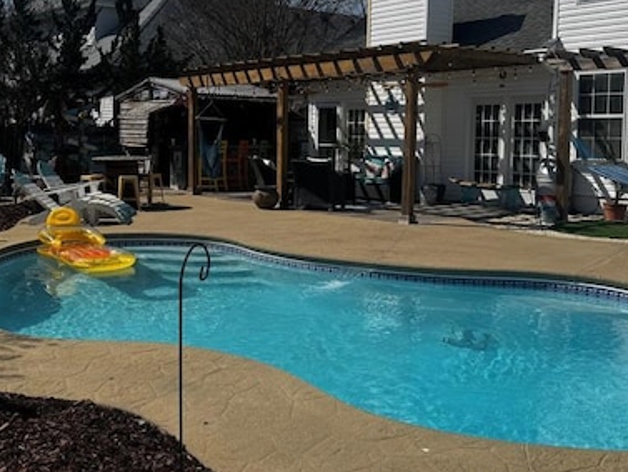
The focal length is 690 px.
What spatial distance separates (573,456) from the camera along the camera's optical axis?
3.78 metres

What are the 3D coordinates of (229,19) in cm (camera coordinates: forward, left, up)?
(2541, 320, 820)

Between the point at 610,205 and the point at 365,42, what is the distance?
7785 millimetres

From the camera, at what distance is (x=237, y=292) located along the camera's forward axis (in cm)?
870

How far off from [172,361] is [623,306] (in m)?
5.27

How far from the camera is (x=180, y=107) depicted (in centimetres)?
1808

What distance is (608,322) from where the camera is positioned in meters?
7.62

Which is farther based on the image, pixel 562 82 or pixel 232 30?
pixel 232 30

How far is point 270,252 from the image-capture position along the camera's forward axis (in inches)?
380

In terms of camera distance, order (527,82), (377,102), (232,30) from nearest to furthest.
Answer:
(527,82)
(377,102)
(232,30)

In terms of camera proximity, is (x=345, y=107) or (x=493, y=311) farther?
(x=345, y=107)

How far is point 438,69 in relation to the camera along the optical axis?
13.6 meters

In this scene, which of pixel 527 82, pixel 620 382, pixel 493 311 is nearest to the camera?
pixel 620 382

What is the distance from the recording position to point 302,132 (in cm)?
1947

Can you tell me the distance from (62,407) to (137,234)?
22.5ft

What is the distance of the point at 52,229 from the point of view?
9.69 metres

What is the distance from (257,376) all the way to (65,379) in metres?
1.26

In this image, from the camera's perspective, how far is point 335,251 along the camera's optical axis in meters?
9.58

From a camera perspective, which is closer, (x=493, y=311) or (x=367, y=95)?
(x=493, y=311)

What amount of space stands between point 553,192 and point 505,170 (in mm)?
2234

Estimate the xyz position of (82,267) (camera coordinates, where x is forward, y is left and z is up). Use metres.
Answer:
(9.03, 3.08, -0.42)

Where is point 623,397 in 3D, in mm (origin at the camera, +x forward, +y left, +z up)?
(5887, -2437, -1262)

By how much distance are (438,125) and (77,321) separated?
388 inches
